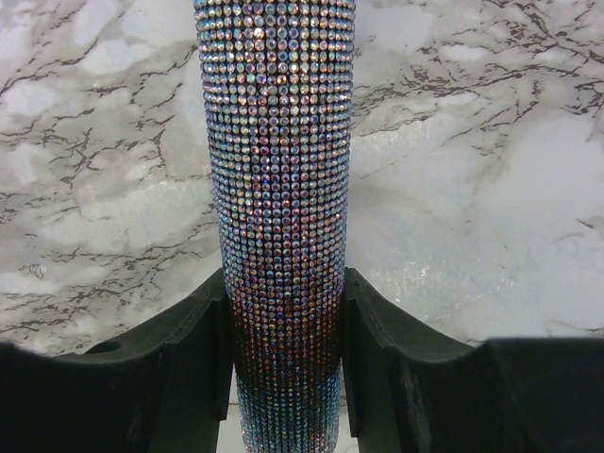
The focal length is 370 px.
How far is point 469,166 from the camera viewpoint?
15.4cm

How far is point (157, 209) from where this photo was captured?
15.6cm

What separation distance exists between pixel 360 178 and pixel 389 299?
0.178 feet

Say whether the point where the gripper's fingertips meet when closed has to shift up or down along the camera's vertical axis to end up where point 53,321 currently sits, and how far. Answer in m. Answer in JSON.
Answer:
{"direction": "down", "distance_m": 0.022}

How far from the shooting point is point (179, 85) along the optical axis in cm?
14.9

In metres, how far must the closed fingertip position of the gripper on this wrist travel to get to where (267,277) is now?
0.05

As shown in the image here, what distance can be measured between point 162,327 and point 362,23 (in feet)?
0.44

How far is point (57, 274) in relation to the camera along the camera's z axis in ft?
0.52

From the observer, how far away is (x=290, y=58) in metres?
0.09

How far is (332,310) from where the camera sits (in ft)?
0.32

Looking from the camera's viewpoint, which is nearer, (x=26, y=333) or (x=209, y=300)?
(x=209, y=300)

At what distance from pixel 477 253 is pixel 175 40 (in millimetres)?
153

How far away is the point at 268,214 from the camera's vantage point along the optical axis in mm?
98

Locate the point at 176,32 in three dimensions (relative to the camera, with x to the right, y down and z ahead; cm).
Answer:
(-5.1, -7.8, 14.6)

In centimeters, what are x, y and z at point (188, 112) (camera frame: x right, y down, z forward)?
(-4.7, -4.7, 15.0)

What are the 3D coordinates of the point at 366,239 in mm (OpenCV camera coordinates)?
(26, 5, 159)

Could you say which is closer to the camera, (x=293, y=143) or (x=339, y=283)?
(x=293, y=143)

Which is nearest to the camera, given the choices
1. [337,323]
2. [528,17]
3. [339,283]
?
[337,323]

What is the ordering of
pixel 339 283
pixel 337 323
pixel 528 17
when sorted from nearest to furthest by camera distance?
pixel 337 323 → pixel 339 283 → pixel 528 17

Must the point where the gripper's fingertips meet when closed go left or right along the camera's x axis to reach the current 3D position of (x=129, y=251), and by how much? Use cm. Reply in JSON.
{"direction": "left", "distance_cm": 6.9}

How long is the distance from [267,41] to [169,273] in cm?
11.0

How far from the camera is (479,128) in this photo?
0.15 metres

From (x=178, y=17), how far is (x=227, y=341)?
0.430 feet

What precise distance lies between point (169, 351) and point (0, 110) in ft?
0.48

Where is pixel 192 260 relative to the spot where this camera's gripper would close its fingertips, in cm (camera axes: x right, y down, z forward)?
(-4.2, -0.6, 1.0)

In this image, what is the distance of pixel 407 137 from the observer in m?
0.15

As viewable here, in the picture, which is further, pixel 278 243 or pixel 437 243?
pixel 437 243
